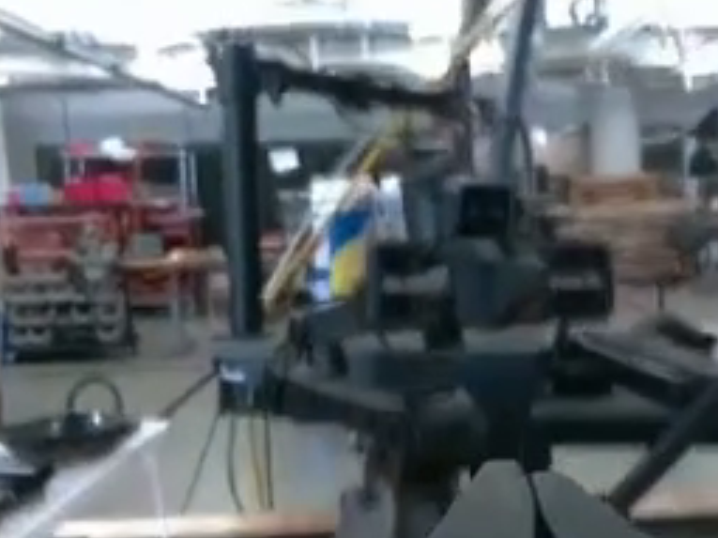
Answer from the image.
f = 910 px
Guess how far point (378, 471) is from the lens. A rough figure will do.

Somewhere near 0.8 meters.

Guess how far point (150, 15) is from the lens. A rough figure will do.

Somewhere near 4.3 meters.

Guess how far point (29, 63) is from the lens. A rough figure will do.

Somewhere near 4.4 meters.

